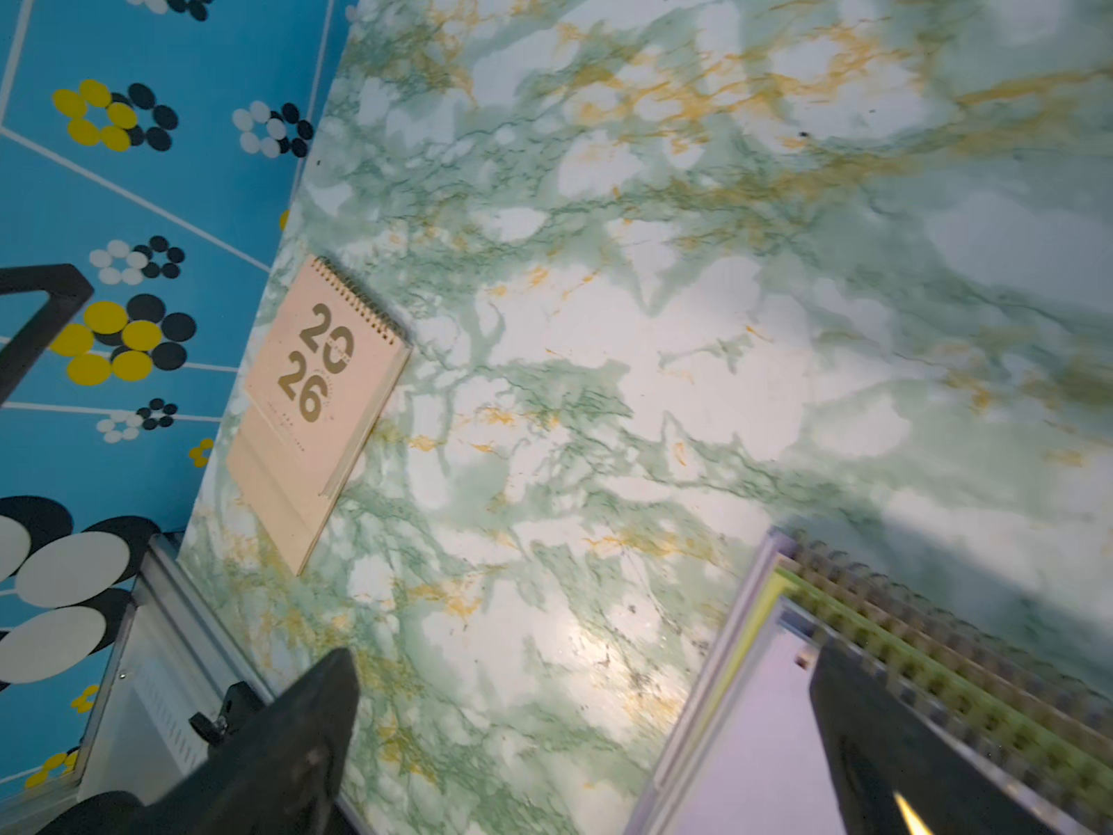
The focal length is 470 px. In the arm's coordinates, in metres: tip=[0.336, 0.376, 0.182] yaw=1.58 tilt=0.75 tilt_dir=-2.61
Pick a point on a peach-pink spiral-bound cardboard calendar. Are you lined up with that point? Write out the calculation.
Peach-pink spiral-bound cardboard calendar: at (320, 380)
Where the gripper would land if it went straight down: (707, 568)
Gap right in the picture ≈ -0.304 m
Gap up in the picture ≈ 0.119 m
Picture right, in the arm's axes = (cos(yaw), sin(yaw)) = (cos(1.58), sin(1.58)) = (-0.009, 1.000)
Picture up, in the arm's axes = (-sin(yaw), cos(yaw)) = (-1.000, -0.009)
Move = gap right × picture right + gap up × picture up = -0.304 × (-0.009, 1.000) + 0.119 × (-1.000, -0.009) = (-0.116, -0.305) m
Target = tip + move = (0.336, 0.376) + (-0.116, -0.305) = (0.220, 0.071) m
Length of the move = √((-0.116)² + (-0.305)²) = 0.326 m
Lined up (within 0.02 m)? 0.326 ≥ 0.02, so no
